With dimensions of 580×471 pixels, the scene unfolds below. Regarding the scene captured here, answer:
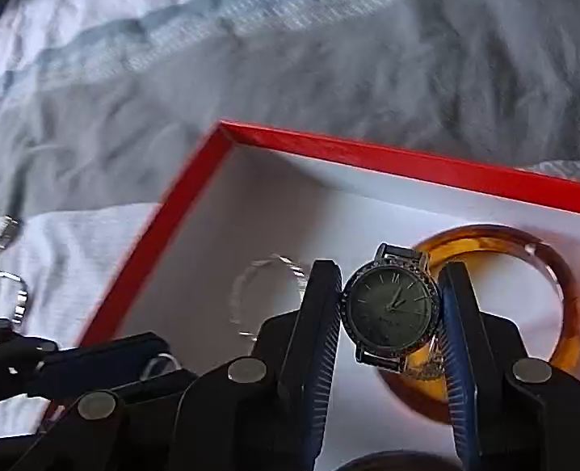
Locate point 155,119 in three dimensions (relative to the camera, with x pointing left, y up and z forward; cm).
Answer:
(9.7, 7.8, 33.9)

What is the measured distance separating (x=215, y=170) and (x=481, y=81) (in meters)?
0.136

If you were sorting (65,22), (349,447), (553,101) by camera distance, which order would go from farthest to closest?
(65,22) > (553,101) > (349,447)

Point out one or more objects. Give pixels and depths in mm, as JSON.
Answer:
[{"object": "watch", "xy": [388, 308], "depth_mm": 108}]

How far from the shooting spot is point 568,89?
0.192 metres

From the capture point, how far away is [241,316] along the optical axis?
21.8 centimetres

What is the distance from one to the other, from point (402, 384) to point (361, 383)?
1.7 cm

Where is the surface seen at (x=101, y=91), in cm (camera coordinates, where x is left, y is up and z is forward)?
(17.4, 12.0, 41.3)

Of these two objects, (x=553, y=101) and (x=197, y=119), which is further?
(x=197, y=119)

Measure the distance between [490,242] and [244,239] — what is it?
115 millimetres

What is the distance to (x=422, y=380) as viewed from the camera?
0.534 feet

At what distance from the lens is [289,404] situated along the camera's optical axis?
79 mm

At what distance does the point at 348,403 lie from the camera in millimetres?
178

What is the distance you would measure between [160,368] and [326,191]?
10.7 cm

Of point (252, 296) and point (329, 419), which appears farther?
point (252, 296)

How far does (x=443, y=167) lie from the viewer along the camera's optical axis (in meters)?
0.166

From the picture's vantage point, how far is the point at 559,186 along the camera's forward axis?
0.141 meters

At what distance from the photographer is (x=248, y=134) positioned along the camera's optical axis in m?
0.222
